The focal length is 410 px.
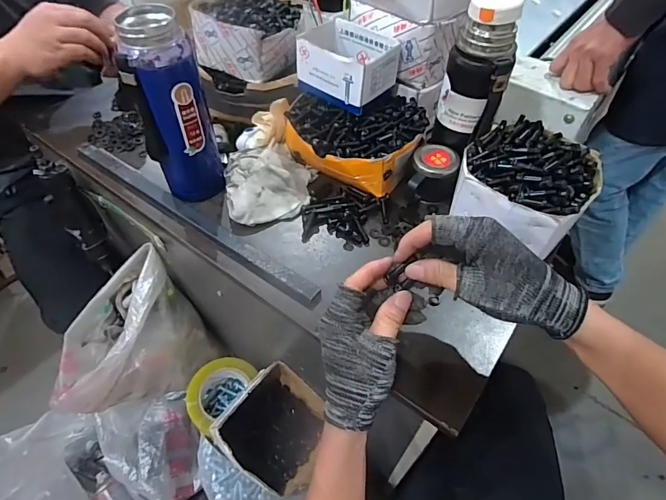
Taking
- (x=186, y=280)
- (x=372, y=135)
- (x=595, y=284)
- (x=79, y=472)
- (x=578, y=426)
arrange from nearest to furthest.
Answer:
1. (x=372, y=135)
2. (x=186, y=280)
3. (x=79, y=472)
4. (x=578, y=426)
5. (x=595, y=284)

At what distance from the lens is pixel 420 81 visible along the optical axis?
22.85 inches

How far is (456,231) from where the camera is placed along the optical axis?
1.097 feet

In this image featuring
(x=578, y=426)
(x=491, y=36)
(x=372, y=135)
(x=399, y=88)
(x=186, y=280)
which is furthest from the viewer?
(x=578, y=426)

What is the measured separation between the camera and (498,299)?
1.058 ft

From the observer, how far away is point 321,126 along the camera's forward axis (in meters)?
0.554

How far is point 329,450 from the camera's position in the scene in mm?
355

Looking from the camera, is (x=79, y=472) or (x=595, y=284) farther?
(x=595, y=284)

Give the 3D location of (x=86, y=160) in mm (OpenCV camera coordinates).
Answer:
(-368, -134, 611)

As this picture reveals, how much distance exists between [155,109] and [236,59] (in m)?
0.205

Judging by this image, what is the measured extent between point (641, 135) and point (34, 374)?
1508mm

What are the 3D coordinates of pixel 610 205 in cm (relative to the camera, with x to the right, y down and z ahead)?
(63.4, -10.2, 93.6)

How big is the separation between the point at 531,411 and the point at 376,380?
1.350 ft

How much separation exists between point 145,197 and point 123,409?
0.540 m

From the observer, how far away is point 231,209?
52.6 centimetres

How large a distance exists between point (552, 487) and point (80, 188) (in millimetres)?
827

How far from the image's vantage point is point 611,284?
114.9cm

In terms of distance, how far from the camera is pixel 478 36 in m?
0.467

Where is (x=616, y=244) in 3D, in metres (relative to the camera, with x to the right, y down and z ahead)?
(0.720, -0.015, 1.040)

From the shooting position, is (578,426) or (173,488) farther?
(578,426)

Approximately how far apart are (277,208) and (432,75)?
28.8 cm

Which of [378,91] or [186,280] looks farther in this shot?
[186,280]

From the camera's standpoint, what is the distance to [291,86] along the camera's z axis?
0.617 meters
